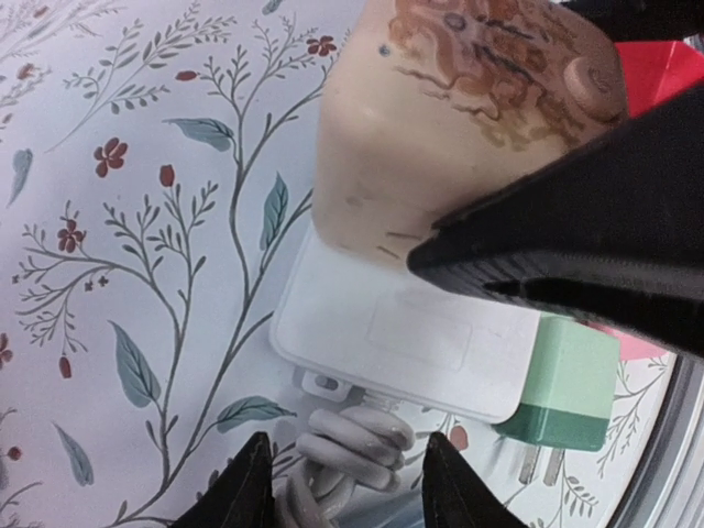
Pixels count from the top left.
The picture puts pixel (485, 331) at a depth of 0.103 m.
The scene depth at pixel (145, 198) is 0.126 m.
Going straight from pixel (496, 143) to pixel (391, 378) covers 0.070 m.
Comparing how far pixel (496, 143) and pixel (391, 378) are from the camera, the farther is pixel (391, 378).
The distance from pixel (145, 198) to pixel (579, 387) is 0.170 m.
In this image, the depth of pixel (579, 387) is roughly 0.106 m.
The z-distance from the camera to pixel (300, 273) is 0.099 m.
